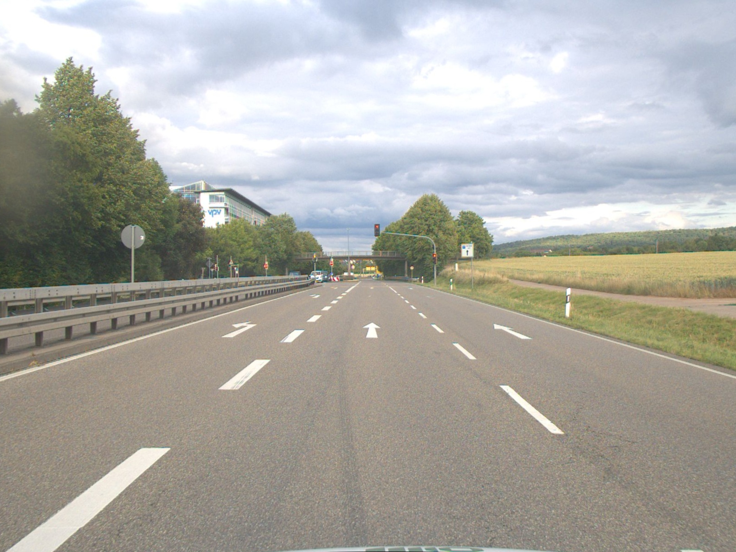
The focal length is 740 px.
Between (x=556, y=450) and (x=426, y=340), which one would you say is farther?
(x=426, y=340)

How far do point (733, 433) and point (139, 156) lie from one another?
1882 inches

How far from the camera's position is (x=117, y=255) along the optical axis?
170 ft

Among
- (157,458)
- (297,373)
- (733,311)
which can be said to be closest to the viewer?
(157,458)

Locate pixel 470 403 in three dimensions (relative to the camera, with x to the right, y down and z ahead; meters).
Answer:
(1.18, 1.39, 8.48)

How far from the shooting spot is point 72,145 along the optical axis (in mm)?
42429

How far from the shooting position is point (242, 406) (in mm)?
8262

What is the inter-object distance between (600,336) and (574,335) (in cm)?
62

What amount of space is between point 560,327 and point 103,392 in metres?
14.0

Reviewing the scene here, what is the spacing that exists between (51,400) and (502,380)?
581 cm

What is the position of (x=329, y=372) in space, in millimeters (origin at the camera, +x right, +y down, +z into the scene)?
(-579, 1379, 11099)

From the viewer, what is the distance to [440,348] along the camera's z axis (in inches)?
578

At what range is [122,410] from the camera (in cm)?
816

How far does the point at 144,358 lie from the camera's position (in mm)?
13054

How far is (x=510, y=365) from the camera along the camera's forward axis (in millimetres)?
12168

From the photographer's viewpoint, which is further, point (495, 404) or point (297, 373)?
point (297, 373)

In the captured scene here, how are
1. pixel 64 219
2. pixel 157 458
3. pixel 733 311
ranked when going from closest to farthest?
1. pixel 157 458
2. pixel 733 311
3. pixel 64 219

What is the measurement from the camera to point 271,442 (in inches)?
260

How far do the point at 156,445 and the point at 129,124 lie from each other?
46.1 meters

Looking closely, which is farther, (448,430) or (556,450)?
(448,430)

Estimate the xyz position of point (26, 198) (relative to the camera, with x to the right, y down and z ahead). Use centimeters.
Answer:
(-1721, -376, 3790)

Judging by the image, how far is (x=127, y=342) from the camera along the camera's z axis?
15657 mm

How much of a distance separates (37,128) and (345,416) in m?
37.2
